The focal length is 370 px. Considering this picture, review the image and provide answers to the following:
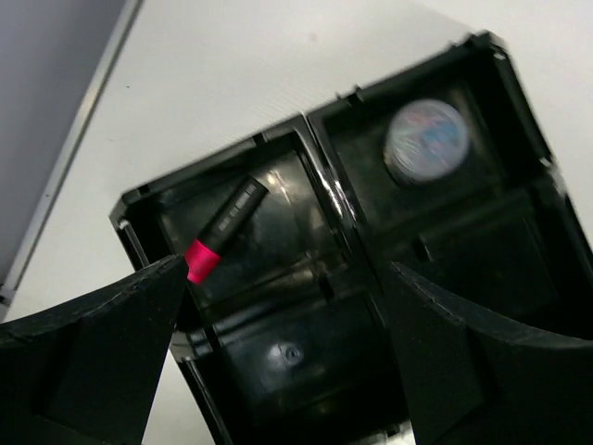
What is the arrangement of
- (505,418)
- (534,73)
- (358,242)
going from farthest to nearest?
(534,73)
(358,242)
(505,418)

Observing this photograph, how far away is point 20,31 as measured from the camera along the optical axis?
0.915ft

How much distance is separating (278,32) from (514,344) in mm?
334

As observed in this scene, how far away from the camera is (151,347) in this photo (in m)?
0.118

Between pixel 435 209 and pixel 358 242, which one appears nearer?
pixel 358 242

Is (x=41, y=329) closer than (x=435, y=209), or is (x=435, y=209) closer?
(x=41, y=329)

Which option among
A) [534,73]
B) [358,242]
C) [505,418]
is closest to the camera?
[505,418]

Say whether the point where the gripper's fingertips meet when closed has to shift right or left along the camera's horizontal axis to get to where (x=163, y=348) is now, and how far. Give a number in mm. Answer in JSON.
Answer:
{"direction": "left", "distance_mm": 41}

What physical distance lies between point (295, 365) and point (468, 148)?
0.835 ft

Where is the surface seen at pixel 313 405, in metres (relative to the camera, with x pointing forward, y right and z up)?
(0.336, 0.016, -0.167)

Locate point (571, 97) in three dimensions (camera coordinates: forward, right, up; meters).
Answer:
(0.326, 0.249, 0.116)

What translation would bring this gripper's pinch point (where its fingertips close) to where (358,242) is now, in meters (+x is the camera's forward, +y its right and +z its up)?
(0.104, 0.049, 0.005)

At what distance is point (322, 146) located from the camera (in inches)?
9.93

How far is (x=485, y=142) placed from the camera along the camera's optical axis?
32.9cm

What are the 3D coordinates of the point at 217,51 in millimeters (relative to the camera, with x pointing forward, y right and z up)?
(330, -72, 159)

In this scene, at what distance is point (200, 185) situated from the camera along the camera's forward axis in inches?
11.74

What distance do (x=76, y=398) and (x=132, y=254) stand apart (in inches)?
9.34

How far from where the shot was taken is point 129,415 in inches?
4.06

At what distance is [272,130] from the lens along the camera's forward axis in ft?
0.830

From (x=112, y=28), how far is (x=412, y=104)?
296 mm

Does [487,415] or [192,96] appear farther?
[192,96]

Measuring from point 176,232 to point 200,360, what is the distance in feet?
0.376

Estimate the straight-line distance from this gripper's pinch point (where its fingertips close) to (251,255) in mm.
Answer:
186

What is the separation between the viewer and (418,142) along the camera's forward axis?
0.283 m

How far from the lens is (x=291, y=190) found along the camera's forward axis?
1.084ft

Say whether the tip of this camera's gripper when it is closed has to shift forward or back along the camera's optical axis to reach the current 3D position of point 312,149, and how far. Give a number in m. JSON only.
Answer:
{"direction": "forward", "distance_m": 0.102}

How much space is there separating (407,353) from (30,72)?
0.360 metres
